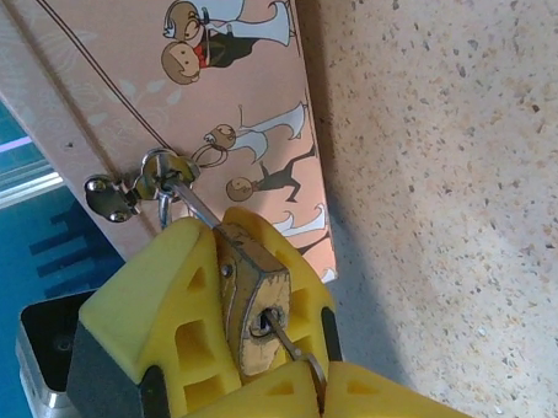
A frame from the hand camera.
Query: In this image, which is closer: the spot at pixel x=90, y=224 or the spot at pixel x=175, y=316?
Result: It looks like the spot at pixel x=175, y=316 is nearer.
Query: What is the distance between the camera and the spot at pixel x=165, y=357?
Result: Depth: 4.3 inches.
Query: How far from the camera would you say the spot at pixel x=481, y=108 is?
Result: It's roughly 5.3 inches from the lens.
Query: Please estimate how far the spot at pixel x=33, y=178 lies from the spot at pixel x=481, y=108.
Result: My estimate is 34.2 inches.
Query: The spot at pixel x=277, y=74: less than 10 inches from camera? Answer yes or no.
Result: yes
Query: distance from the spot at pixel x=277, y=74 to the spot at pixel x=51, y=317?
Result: My estimate is 4.9 inches.
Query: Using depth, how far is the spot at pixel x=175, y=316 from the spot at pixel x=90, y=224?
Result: I'd say 31.8 inches.
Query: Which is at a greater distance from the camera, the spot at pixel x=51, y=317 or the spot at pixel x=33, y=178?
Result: The spot at pixel x=33, y=178 is deeper.
